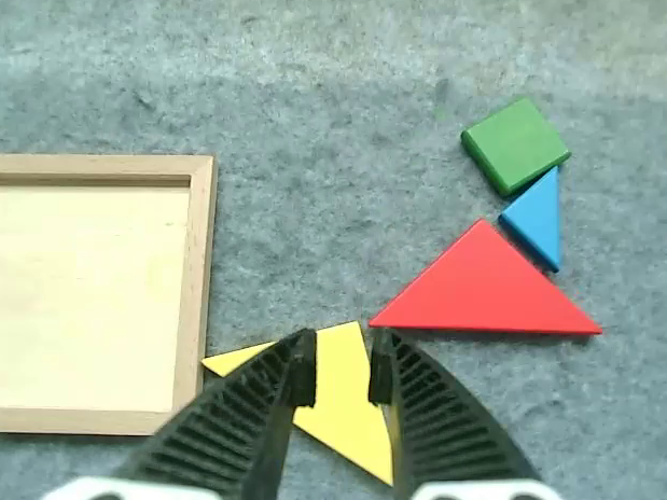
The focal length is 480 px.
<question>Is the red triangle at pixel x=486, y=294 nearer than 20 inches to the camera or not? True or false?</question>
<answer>True.</answer>
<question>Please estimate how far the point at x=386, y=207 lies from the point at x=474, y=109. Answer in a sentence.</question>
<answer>It comes to 2.6 inches.</answer>
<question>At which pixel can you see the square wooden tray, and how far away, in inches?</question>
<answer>x=200, y=273, 8.2 inches</answer>
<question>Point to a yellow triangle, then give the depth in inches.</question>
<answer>x=338, y=422, 7.5 inches</answer>
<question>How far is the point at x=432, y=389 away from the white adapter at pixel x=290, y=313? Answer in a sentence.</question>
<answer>I'd need a view that shows the white adapter, and this one doesn't.</answer>
